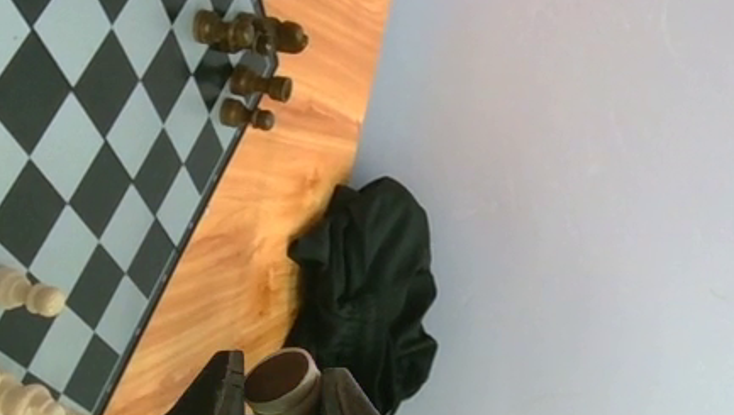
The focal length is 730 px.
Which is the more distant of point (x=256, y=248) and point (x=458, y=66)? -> point (x=458, y=66)
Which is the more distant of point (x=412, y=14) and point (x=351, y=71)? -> point (x=412, y=14)
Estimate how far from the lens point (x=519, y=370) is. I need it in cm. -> 74.1
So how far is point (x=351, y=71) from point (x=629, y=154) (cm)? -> 26.9
